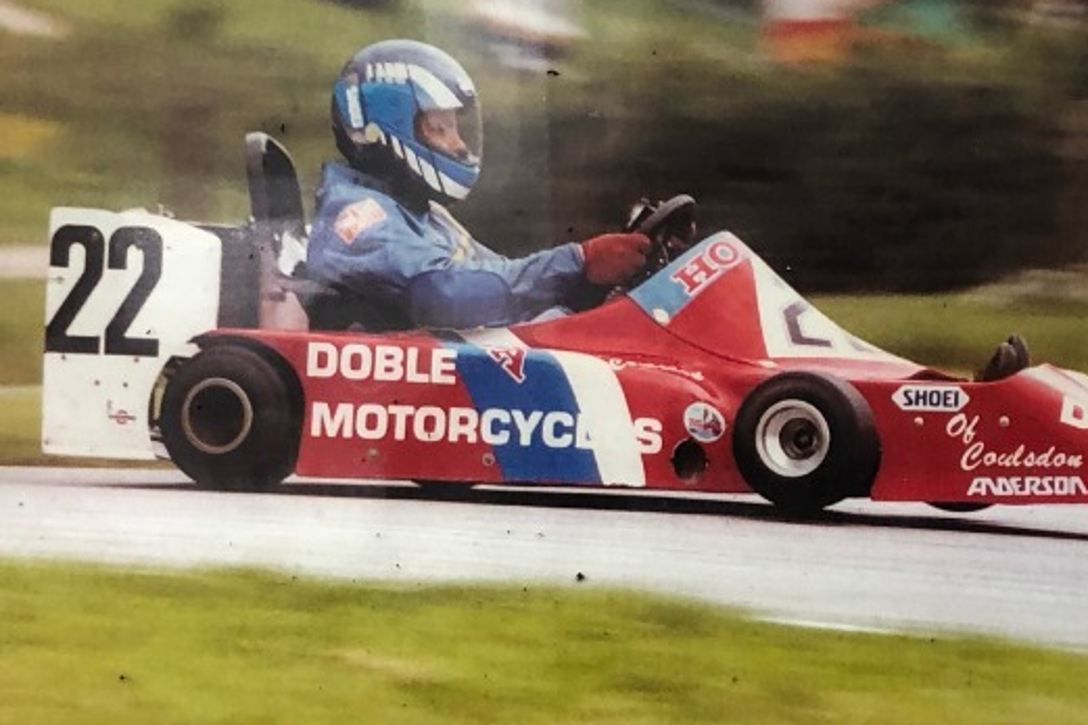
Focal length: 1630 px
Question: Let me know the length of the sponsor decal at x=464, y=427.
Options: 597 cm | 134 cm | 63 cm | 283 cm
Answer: 63 cm

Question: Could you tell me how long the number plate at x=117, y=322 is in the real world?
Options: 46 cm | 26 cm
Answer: 46 cm

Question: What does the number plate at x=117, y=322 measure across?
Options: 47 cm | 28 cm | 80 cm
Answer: 28 cm

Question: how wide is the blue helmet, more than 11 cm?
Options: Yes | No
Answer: Yes

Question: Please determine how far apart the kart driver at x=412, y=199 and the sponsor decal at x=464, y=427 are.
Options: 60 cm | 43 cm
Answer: 43 cm

